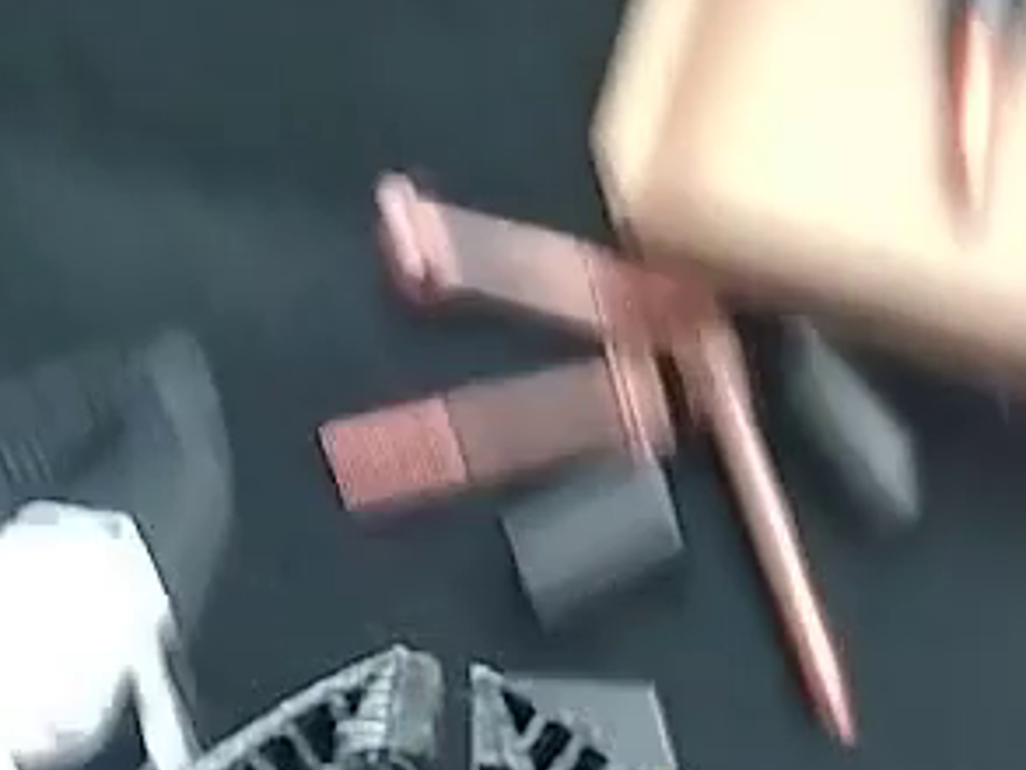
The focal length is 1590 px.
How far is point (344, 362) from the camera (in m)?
0.36
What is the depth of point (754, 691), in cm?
32.6
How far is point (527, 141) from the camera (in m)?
0.36
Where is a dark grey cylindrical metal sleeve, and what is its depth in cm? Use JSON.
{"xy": [600, 533], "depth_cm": 32.6}
